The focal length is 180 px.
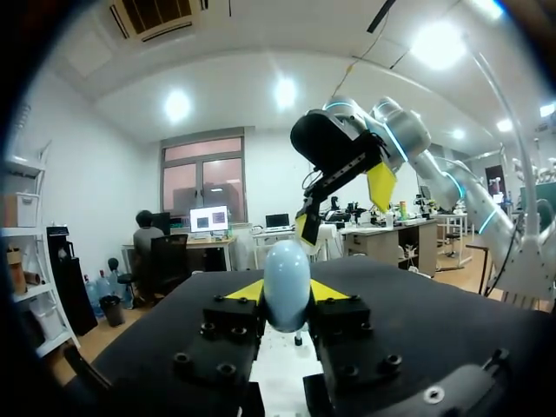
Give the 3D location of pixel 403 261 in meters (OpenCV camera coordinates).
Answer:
(1.202, 0.507, 1.546)

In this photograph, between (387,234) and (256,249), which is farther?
(256,249)

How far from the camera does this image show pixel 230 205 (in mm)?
2852

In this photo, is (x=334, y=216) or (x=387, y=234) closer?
(x=387, y=234)

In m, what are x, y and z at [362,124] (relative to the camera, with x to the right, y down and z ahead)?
(0.130, -0.149, 0.266)

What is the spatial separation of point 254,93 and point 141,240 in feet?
7.03

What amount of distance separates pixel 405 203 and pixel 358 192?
1347 mm

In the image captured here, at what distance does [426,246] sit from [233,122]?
3.12 m

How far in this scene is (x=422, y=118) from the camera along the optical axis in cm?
227.6

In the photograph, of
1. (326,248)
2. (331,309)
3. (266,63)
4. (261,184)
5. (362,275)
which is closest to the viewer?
(331,309)

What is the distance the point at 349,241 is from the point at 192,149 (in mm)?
2929

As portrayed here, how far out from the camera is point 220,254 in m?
2.06

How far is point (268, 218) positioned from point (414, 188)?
2996 millimetres

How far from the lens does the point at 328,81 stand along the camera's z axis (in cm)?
176.9

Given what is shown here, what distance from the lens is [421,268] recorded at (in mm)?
1462

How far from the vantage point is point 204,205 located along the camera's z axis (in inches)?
111.16

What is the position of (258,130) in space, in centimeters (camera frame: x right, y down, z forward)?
(-47.0, -138.4, 285.9)

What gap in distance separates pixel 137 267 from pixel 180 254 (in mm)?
574

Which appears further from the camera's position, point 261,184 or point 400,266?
point 261,184

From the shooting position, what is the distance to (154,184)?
2.70m

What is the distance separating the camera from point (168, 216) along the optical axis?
2.27 meters

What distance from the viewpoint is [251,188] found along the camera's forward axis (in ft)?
9.17

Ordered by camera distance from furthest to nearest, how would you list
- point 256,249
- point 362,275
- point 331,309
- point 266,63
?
point 256,249 > point 266,63 > point 362,275 > point 331,309
